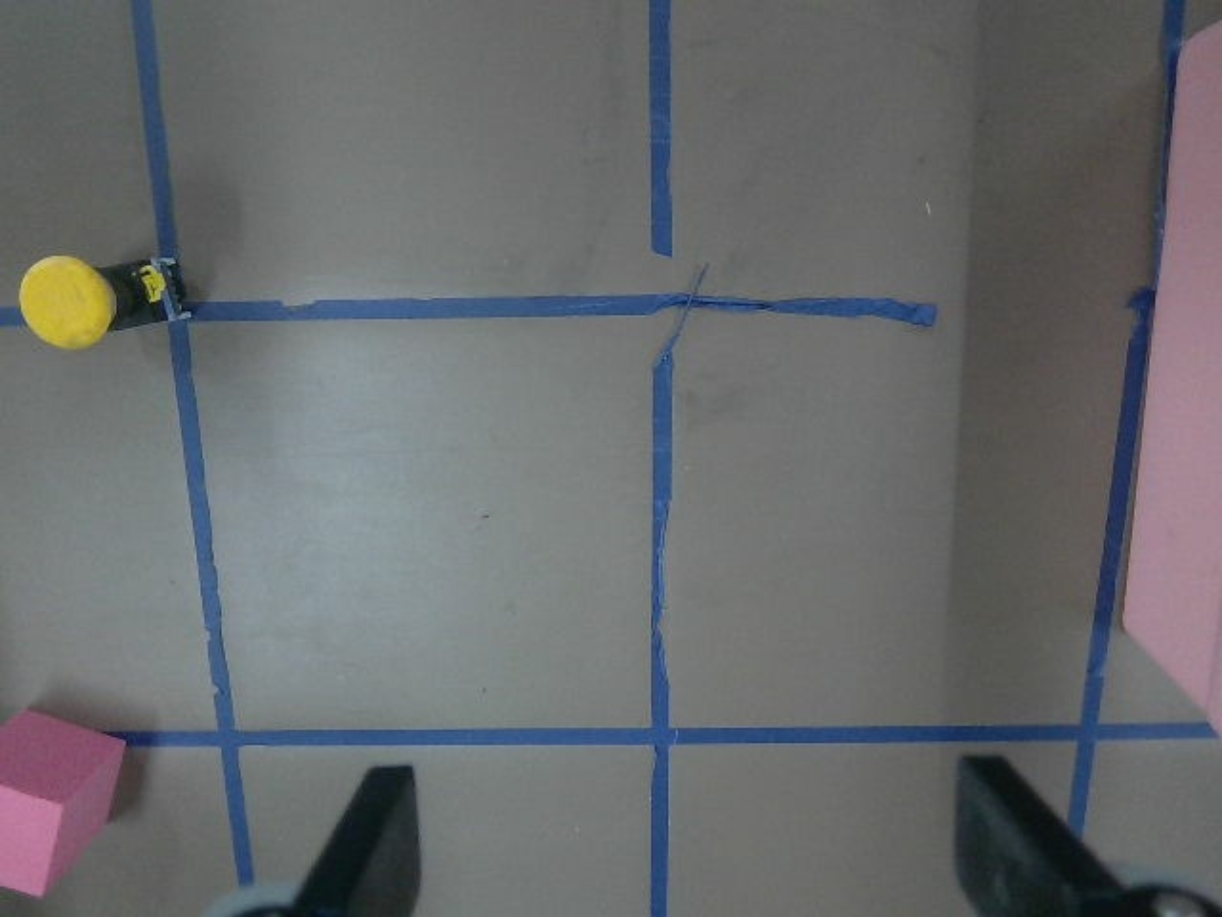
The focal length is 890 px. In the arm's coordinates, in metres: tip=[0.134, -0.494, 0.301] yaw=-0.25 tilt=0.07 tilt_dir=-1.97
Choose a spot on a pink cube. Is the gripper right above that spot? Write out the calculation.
Pink cube: at (58, 765)
Where the gripper would land: (647, 474)
Error right in the picture ≈ -0.314 m
Error up in the picture ≈ -0.142 m
Picture right, in the arm's axes = (cos(yaw), sin(yaw)) = (cos(-0.25), sin(-0.25)) = (0.969, -0.247)
Picture up, in the arm's axes = (-sin(yaw), cos(yaw)) = (0.247, 0.969)
Move = error right × picture right + error up × picture up = -0.314 × (0.969, -0.247) + (-0.142) × (0.247, 0.969) = (-0.339, -0.060) m
New position = tip + move = (0.134, -0.494) + (-0.339, -0.060) = (-0.205, -0.554) m
Length of the move = √((-0.339)² + (-0.060)²) = 0.344 m
Lined up (within 0.02 m)? 0.344 ≥ 0.02, so no
